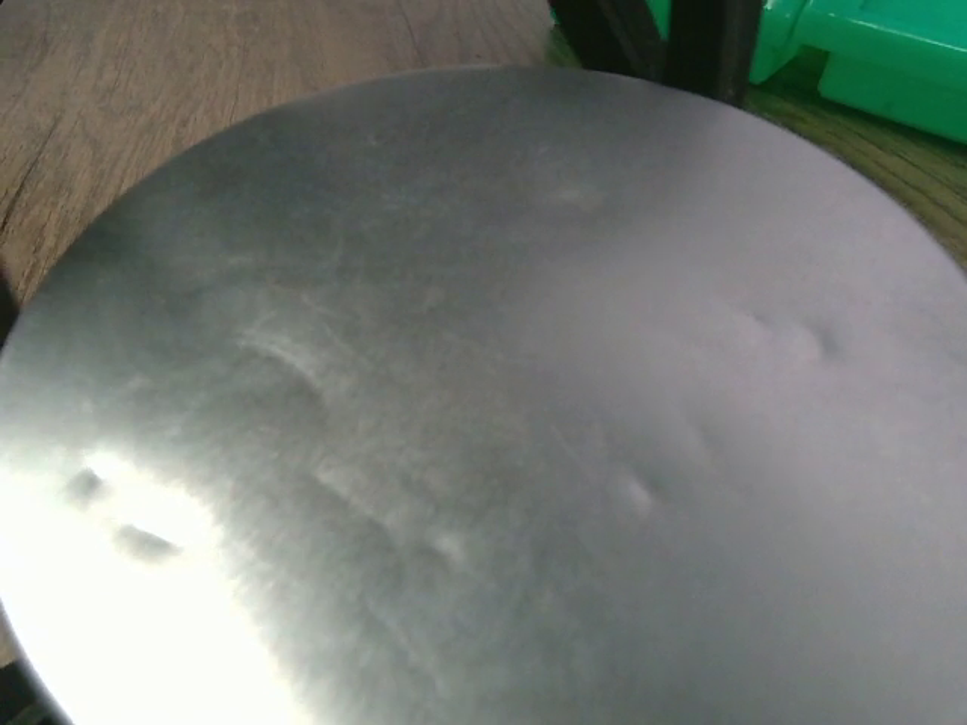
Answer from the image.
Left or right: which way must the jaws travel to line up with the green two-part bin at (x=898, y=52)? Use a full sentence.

Relative to the gripper, the green two-part bin at (x=898, y=52) is on the right.

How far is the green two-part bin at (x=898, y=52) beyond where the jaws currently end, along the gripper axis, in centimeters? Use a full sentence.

The remaining forward travel before the fingers are even with the green two-part bin at (x=898, y=52) is 12.3 cm.

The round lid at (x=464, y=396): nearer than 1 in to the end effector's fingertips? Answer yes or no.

no

